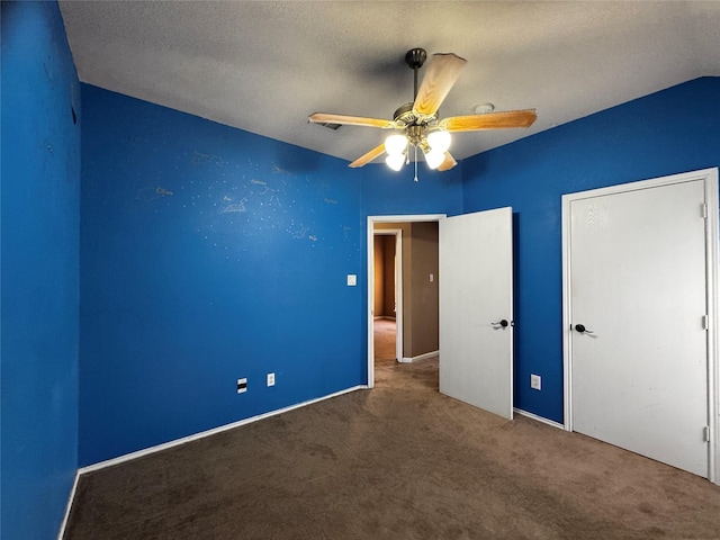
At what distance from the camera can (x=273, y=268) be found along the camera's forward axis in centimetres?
304

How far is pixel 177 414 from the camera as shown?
98.7 inches

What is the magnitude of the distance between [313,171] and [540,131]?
2.13 m

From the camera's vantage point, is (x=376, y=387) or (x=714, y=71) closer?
(x=714, y=71)

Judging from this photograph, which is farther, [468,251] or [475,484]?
[468,251]

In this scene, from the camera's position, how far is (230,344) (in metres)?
2.79

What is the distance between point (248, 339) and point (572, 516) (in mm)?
2516

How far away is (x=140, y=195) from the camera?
7.72ft

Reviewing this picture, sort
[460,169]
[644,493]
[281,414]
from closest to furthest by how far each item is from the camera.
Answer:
[644,493] < [281,414] < [460,169]

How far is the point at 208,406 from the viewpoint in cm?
266

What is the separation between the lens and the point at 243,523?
1729 mm

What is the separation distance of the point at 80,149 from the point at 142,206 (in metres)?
0.47

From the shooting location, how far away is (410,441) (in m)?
2.56

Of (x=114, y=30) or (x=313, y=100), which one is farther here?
(x=313, y=100)

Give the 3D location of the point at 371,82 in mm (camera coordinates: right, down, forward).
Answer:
(77, -1217, 2125)

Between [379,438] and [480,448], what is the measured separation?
769 mm

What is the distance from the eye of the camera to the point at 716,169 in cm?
203

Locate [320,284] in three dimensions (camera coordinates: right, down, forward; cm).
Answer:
(-41, 15, 338)

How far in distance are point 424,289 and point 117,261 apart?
3.90 meters

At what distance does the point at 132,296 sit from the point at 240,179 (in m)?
1.24

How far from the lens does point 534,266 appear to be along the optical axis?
3.00 m

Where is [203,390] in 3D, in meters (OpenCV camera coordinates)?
(-1.27, 0.98, 2.64)

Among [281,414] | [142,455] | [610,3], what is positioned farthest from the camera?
[281,414]
